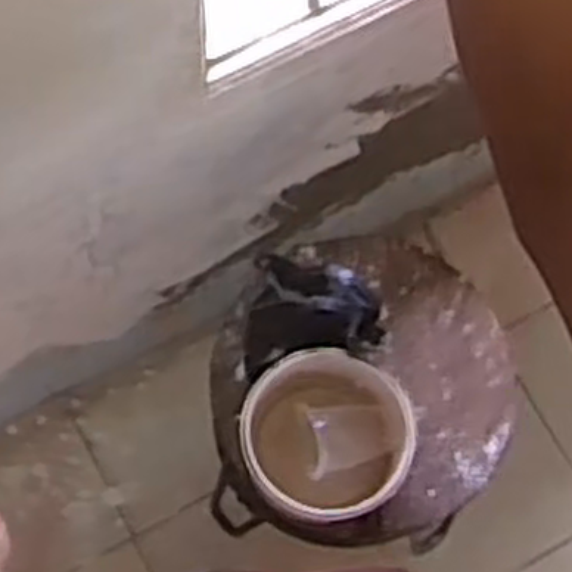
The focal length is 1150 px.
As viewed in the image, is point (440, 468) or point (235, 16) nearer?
point (235, 16)

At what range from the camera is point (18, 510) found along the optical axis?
1732mm

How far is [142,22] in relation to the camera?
31.04 inches

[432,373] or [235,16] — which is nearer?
[235,16]

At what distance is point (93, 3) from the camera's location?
0.741 meters

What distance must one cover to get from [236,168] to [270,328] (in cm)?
20.0

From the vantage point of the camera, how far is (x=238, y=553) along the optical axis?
1.677 meters

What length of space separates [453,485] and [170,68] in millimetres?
569

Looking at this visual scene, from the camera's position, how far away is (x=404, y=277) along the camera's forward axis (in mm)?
1236

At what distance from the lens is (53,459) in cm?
159.2

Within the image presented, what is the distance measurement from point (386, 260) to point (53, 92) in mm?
515

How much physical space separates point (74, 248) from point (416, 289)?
1.205ft

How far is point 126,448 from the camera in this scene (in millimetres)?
1707

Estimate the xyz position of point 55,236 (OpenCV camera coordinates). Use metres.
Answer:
(-0.216, -0.046, 1.062)

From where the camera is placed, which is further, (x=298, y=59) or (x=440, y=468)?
(x=440, y=468)

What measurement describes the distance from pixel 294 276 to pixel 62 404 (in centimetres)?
68.4

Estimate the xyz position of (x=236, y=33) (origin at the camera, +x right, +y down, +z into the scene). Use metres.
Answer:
(-0.043, -0.217, 0.986)

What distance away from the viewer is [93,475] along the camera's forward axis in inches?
62.93

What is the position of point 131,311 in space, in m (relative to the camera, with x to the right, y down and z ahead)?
(-0.194, 0.032, 1.436)

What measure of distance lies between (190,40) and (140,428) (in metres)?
0.948

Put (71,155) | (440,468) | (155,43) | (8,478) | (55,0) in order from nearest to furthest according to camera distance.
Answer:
(55,0) < (155,43) < (71,155) < (440,468) < (8,478)

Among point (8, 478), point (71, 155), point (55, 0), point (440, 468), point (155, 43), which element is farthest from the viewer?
point (8, 478)

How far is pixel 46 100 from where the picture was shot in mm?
831
